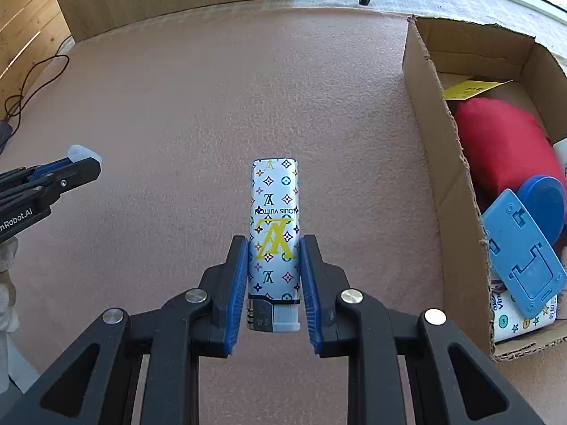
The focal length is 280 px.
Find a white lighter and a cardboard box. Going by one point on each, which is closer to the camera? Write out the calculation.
White lighter: pixel (272, 299), depth ≈ 10.8 cm
Cardboard box: pixel (444, 51), depth ≈ 21.1 cm
Depths: 10.8 < 21.1
Closer to the camera: white lighter
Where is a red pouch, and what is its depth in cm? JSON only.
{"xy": [506, 147], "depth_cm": 13.0}
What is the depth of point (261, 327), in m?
0.105
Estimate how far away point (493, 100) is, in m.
0.161
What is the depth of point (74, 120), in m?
0.323
